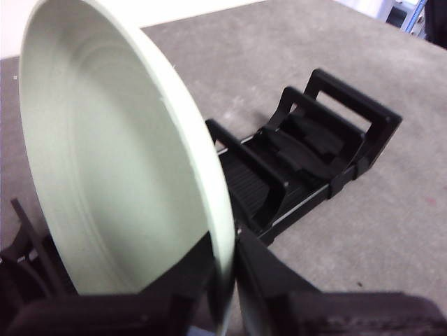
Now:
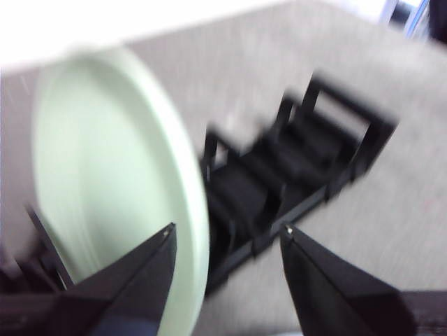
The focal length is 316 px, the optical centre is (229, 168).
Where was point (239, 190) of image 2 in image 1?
[239, 187]
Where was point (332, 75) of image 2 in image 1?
[332, 70]
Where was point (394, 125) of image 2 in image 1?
[397, 122]
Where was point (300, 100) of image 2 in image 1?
[301, 94]
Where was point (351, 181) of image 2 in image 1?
[353, 178]
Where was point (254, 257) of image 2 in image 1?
hidden
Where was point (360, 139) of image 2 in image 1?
[363, 135]
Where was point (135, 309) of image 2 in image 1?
on the gripper
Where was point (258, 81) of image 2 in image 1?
[256, 75]
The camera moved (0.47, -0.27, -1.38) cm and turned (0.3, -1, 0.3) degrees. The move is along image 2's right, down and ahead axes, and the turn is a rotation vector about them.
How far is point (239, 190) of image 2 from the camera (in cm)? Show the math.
Match in image 1: (239, 187)
Lens distortion: small
With the camera's turn undone = (239, 187) rotated by (-0.3, 1, -0.3) degrees = (245, 189)
Shift in x = 245 − 239 = 6 px, too small to triangulate
Depth by eye ≈ 33.4 cm
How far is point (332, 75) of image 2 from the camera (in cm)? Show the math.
Match in image 1: (332, 70)
Lens distortion: small
With the camera's turn undone = (332, 70) rotated by (-0.3, 1, -0.3) degrees = (337, 71)
Shift in x = 337 − 332 = 5 px, too small to triangulate
Depth by eye ≈ 56.8 cm
